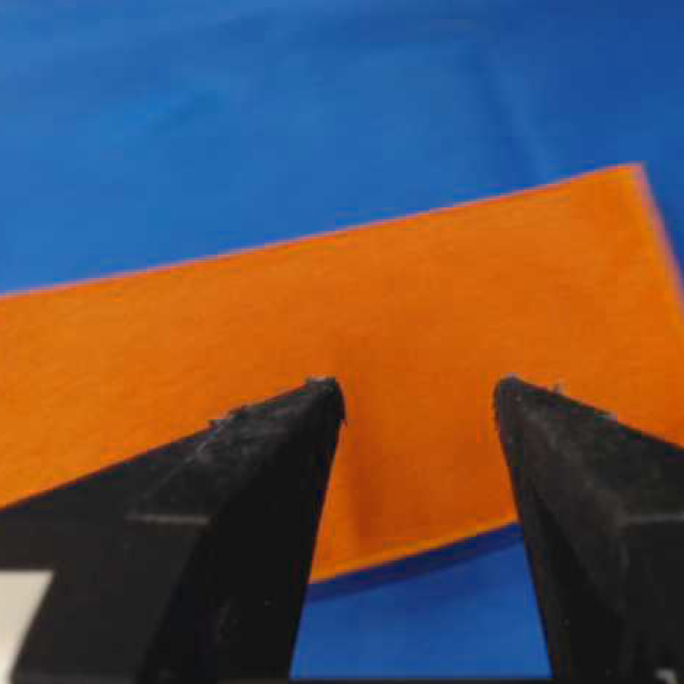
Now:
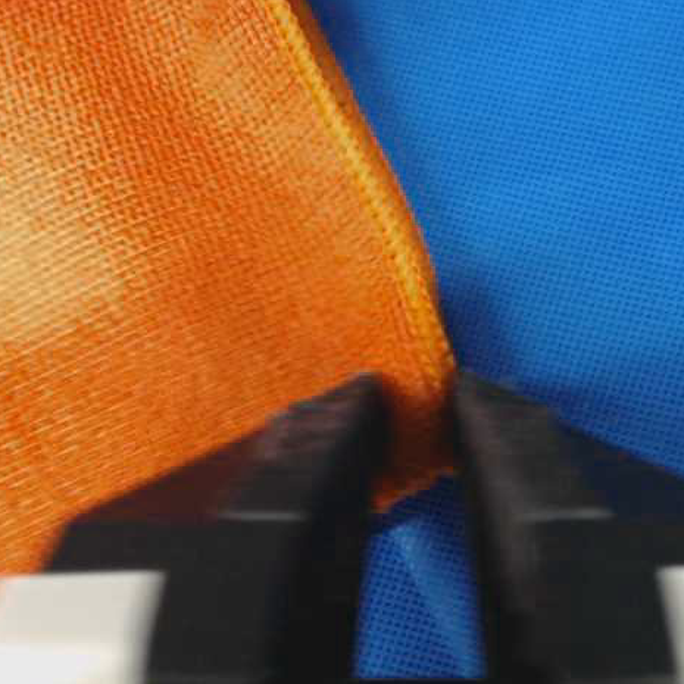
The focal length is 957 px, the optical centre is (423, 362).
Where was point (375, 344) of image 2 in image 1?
out of view
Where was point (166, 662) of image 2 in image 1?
on the gripper
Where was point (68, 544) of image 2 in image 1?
on the gripper
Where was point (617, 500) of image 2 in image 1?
on the gripper
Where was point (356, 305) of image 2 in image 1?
out of view
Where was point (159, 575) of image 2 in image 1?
on the gripper
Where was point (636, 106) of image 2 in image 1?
out of view
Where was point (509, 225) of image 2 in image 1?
out of view
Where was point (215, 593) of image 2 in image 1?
on the gripper
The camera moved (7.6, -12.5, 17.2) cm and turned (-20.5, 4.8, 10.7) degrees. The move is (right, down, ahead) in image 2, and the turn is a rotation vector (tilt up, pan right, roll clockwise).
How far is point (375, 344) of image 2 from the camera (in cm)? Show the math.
Same point in image 1: out of view, so can't triangulate
Estimated depth ≈ 17.6 cm
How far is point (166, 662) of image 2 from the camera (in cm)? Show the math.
Same point in image 1: it moves with the camera, so can't triangulate
Estimated depth ≈ 7.7 cm
